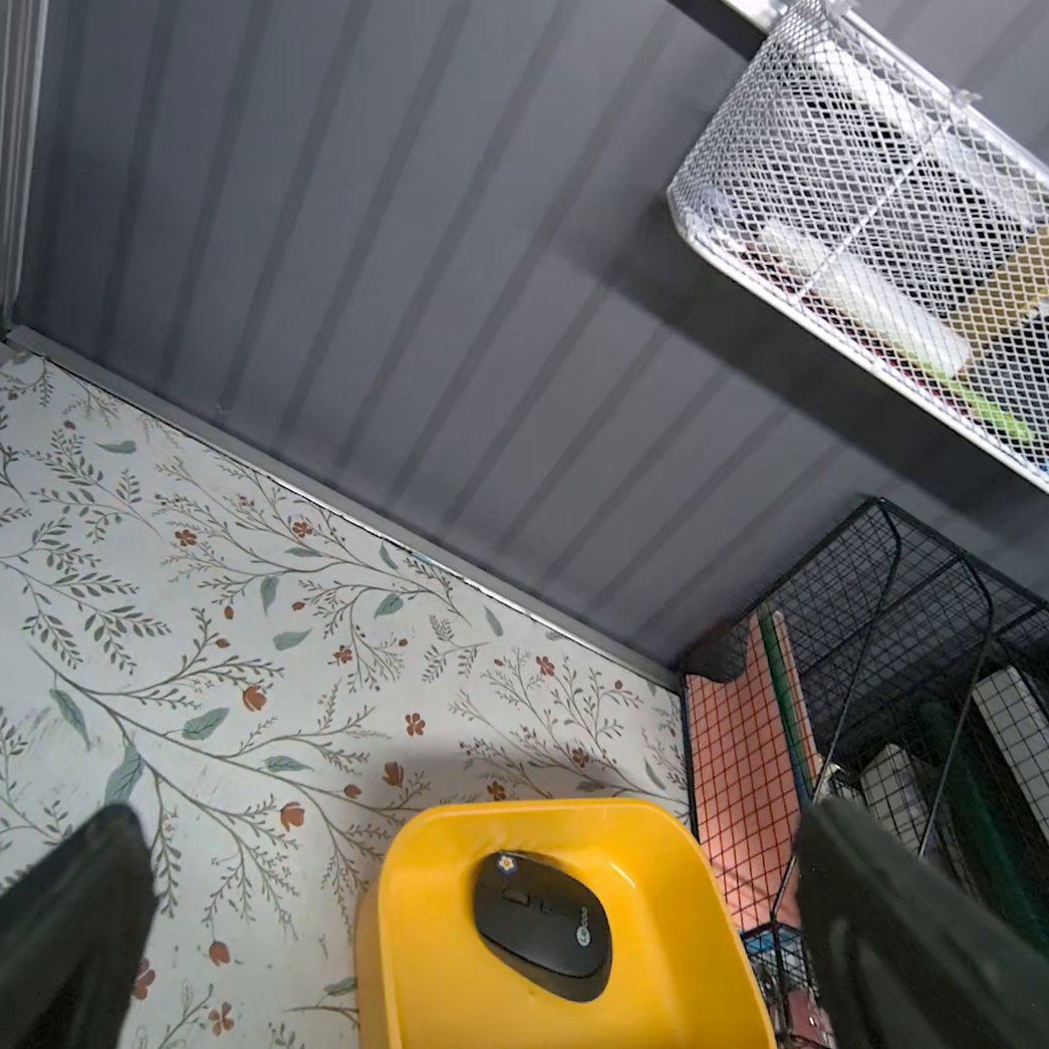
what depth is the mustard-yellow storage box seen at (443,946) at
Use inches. 15.7 in.
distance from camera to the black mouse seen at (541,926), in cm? 40.9 cm.
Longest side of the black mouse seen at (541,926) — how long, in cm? 9.1 cm.
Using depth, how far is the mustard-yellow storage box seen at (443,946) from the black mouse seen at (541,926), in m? 0.061 m.
